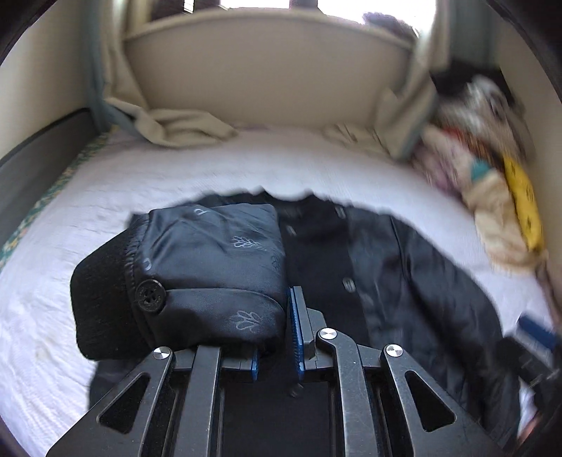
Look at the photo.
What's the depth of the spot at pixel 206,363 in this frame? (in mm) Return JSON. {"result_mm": 61}
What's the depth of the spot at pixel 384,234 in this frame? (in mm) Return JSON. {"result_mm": 313}
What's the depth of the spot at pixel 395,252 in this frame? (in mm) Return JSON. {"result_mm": 288}
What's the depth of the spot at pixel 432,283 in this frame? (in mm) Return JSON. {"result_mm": 239}
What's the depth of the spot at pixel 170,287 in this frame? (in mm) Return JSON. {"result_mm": 82}
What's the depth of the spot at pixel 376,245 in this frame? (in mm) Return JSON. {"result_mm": 304}
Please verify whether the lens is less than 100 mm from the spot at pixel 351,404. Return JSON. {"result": true}
